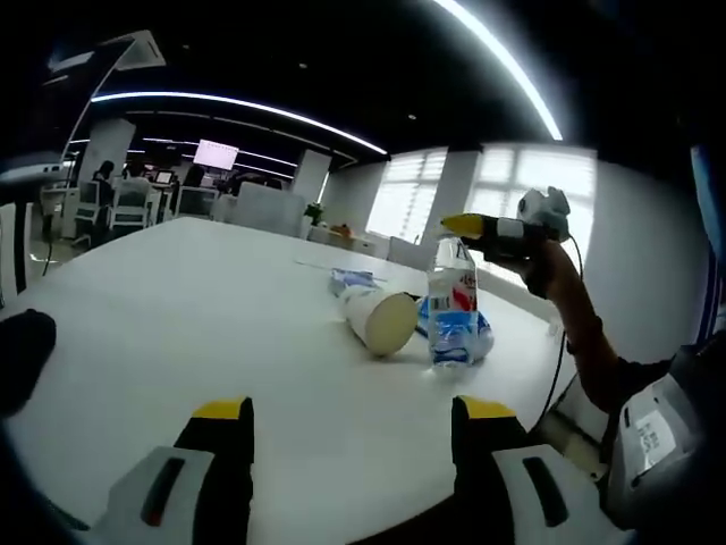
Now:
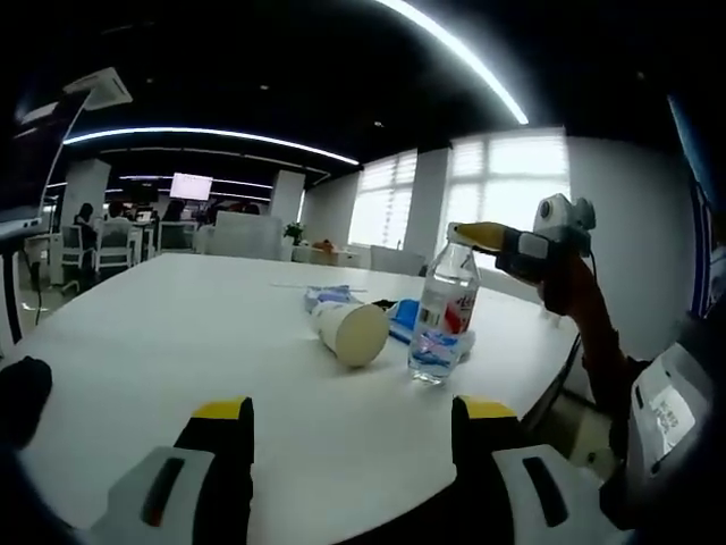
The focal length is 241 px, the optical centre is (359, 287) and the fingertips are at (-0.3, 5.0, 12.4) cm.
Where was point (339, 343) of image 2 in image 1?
[368, 330]
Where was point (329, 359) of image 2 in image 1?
[354, 344]
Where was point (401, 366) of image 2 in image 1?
[423, 359]
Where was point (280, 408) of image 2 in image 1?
[294, 393]
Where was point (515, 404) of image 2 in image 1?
[522, 412]
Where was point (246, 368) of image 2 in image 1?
[265, 346]
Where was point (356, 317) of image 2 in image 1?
[387, 306]
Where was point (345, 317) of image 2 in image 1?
[377, 305]
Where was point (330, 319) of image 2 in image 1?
[359, 305]
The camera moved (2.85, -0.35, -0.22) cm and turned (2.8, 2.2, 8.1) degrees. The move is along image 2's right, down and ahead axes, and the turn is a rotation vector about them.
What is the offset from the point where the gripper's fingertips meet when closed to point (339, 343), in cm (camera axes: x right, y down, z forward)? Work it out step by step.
In image 1: (368, 330)
Lens distortion: small
With the camera's turn undone = (368, 330) rotated by (-2.8, -2.2, -8.1) degrees = (366, 341)
Disparity in x = 366 − 339 = 27 px
Pixels from centre = 366 − 359 = 7 px
Depth = (focal length × move right − pixels from centre × move ahead) / disparity = (241 × 2.85 − 7 × (-0.22)) / 27 = (686.85 − (-1.54)) / 27 = 688.39 / 27 = 25.5 cm
Right of the camera = (x − centre x) × depth / focal length = (339 − 359) × 25.5 / 241 = -2.1 cm
Down from the camera = (y − centre y) × depth / focal length = (343 − 287) × 25.5 / 241 = 5.9 cm
Offset = (right, down, depth) − fingertips = (-2.1, 5.9, 25.5) − (-0.3, 5.0, 12.4) = (-1.8, 0.9, 13.1) cm
Would the fingertips close on that exact spot? no
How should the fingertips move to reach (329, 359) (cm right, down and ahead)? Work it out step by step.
In image 1: (354, 344)
Lens distortion: small
With the camera's turn undone = (354, 344) rotated by (-2.8, -2.2, -8.1) degrees = (354, 357)
Disparity in x = 354 − 329 = 25 px
Pixels from centre = 354 − 359 = -5 px
Depth = (focal length × move right − pixels from centre × move ahead) / disparity = (241 × 2.85 − (-5) × (-0.22)) / 25 = (686.85 − 1.1) / 25 = 685.75 / 25 = 27.4 cm
Right of the camera ≈ -3.6 cm
Down from the camera ≈ 8.4 cm
Offset = (right, down, depth) − fingertips = (-3.6, 8.4, 27.4) − (-0.3, 5.0, 12.4) = (-3.3, 3.4, 15.0) cm
Would the fingertips close on that exact spot? no
